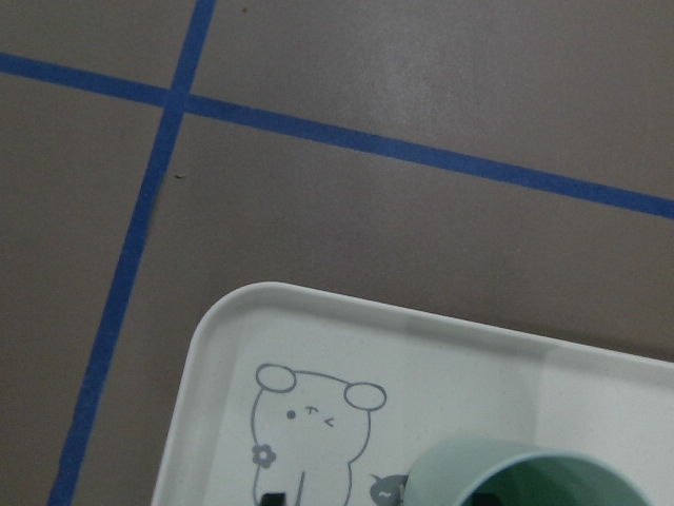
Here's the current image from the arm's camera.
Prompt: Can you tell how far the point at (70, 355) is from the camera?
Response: 22.0 centimetres

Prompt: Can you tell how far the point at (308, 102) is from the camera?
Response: 24.8 centimetres

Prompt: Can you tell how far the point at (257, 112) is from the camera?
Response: 24.6 centimetres

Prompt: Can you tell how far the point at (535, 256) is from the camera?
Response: 24.2 centimetres

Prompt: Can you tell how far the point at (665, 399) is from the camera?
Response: 23.0 centimetres

